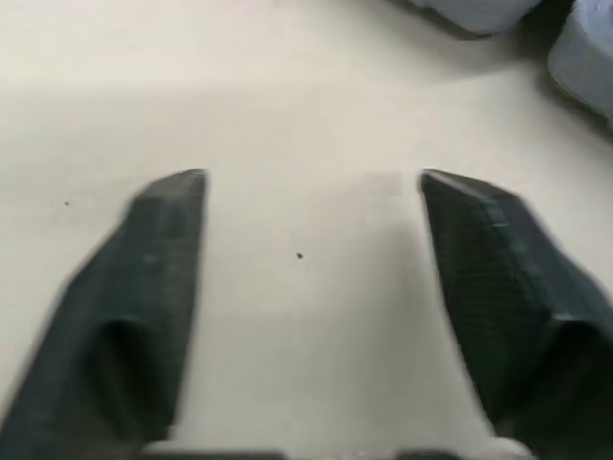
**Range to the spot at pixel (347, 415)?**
Estimated at 0.083 m.

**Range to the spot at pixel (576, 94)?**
Estimated at 0.115 m.

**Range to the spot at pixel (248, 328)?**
Estimated at 0.089 m.

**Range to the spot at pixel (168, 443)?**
Estimated at 0.072 m.

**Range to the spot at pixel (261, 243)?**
Estimated at 0.099 m.

